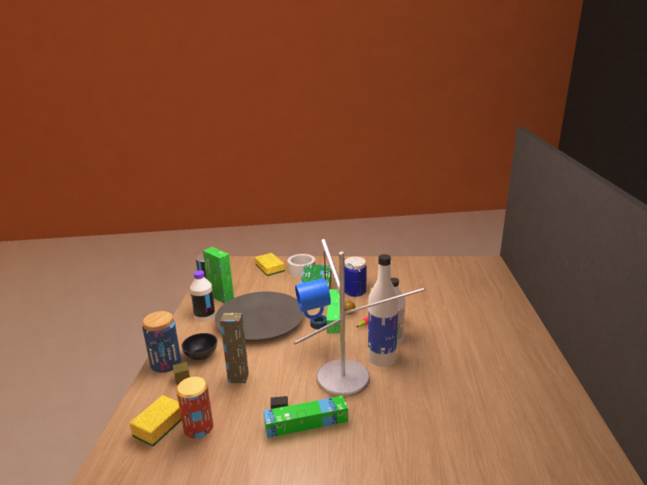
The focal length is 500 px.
If I'm looking through this camera, how far away is the box at 305,416? (Unit: cm) Use a full sentence.
The camera sees the box at 305,416 at a depth of 109 centimeters.
Which is farther out, the bottle at 202,297 or the spot at pixel 150,319? Use a full sentence.
Out of the bottle at 202,297 and the spot at pixel 150,319, the one further from the camera is the bottle at 202,297.
Is the mug at 313,297 further away from the camera than the spot at pixel 359,272?
no
Between the spot at pixel 285,371 and the spot at pixel 331,413, which is at greater depth? Use a full sentence.
From the camera's viewpoint, the farther of the spot at pixel 285,371 and the spot at pixel 331,413 is the spot at pixel 285,371.
I want to know how far the spot at pixel 242,335 is from the camera. (Unit: cm) Use a full sentence.
Seen from the camera, the spot at pixel 242,335 lies at a depth of 121 centimeters.
Report the depth value at the spot at pixel 362,324. (Unit: cm) Use a full sentence.
Seen from the camera, the spot at pixel 362,324 lies at a depth of 146 centimeters.
Not the pixel distance, the real one: how far is the bowl at 200,346 from the box at 305,416? (Unit: cm) Use a full sentence.
The vector from the bowl at 200,346 to the box at 305,416 has a length of 44 centimeters.
